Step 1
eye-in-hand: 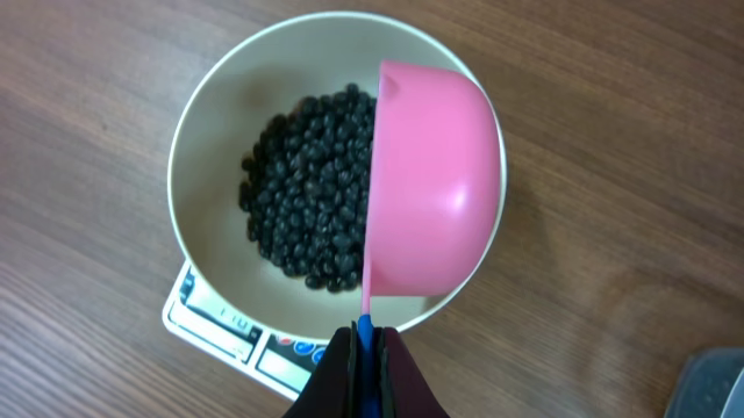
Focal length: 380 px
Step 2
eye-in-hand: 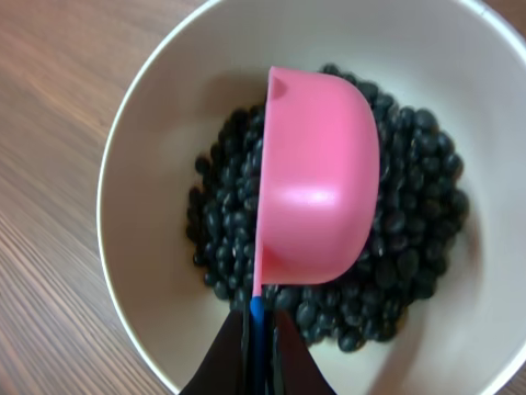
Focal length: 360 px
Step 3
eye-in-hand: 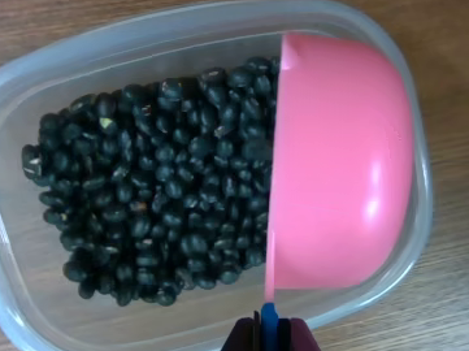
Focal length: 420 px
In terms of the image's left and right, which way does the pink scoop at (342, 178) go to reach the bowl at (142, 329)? left
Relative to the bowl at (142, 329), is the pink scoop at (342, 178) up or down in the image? up
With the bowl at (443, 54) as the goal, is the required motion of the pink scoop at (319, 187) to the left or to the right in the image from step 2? right
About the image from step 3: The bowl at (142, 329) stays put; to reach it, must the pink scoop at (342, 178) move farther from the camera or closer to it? farther
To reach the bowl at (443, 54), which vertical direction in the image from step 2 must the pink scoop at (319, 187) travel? up
